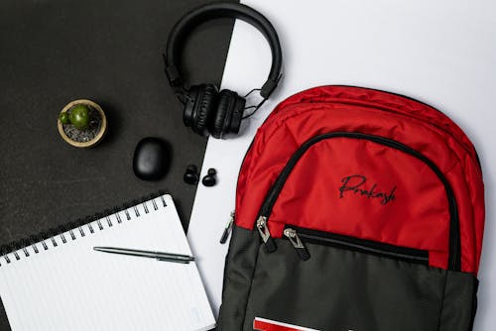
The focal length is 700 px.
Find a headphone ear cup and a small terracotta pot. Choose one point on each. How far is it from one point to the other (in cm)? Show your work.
Headphone ear cup: pixel (200, 107), depth ≈ 93.4 cm
Small terracotta pot: pixel (97, 135), depth ≈ 95.8 cm
Gap in the image plane ≈ 14.8 cm
Depth gap = 95.8 − 93.4 = 2.4 cm
Total distance = √(gap in the image plane² + depth gap²) = √(14.8² + 2.4²) = 15.0 cm
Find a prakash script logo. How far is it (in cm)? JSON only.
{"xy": [363, 191], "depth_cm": 89.7}
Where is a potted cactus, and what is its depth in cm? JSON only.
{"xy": [82, 123], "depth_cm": 92.4}
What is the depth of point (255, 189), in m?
0.911
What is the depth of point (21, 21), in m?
1.013
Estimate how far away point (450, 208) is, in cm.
90.1
